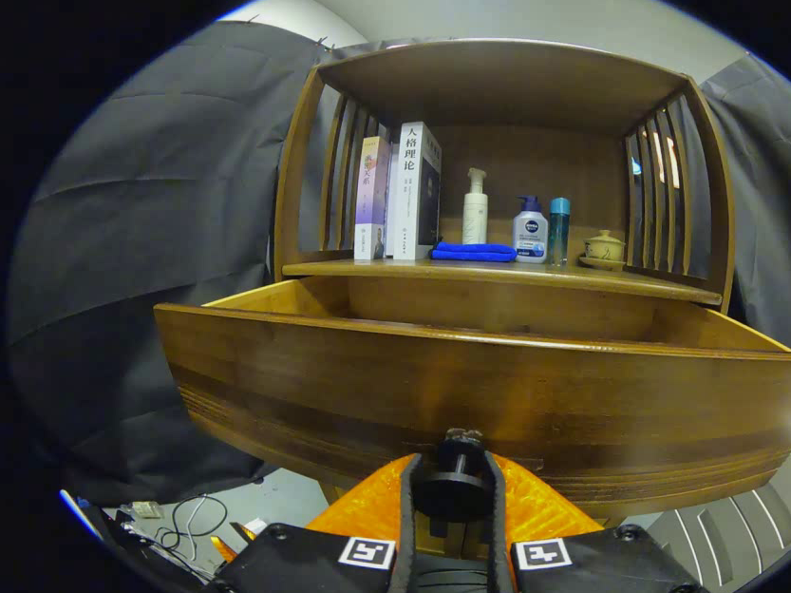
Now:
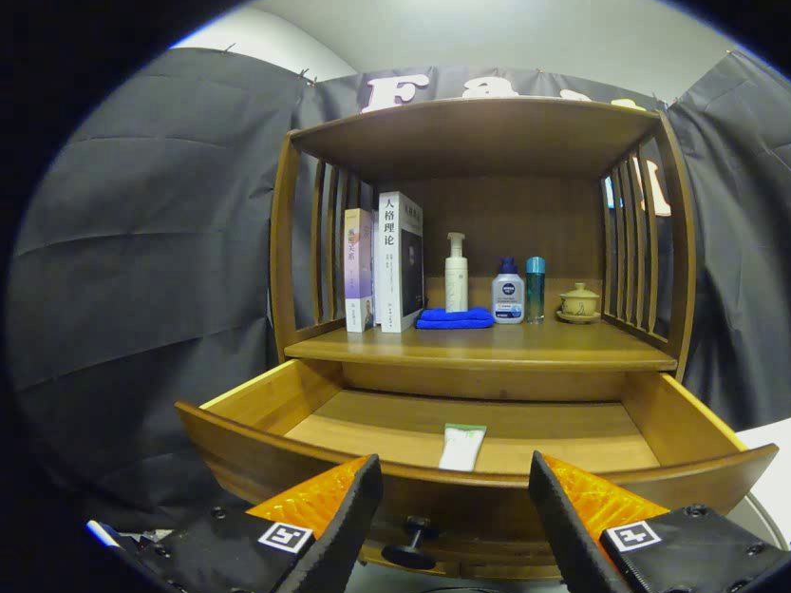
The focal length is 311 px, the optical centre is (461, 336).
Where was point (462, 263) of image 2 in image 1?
[483, 199]
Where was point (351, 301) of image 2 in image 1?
[362, 226]
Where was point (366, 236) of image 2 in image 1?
[383, 164]
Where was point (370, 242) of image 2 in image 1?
[387, 171]
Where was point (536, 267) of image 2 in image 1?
[560, 208]
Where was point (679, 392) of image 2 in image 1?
[726, 320]
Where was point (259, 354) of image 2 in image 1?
hidden
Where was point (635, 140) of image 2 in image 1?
[663, 97]
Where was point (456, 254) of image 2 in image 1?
[476, 190]
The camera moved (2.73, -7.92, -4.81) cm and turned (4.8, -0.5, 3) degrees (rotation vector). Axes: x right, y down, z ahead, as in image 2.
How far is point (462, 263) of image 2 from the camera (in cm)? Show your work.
Same point in image 1: (483, 199)
Lens distortion: too large to triangulate
Estimated depth ≈ 58.5 cm
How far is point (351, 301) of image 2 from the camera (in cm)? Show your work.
Same point in image 1: (362, 226)
Lens distortion: too large to triangulate
Estimated depth ≈ 50.9 cm
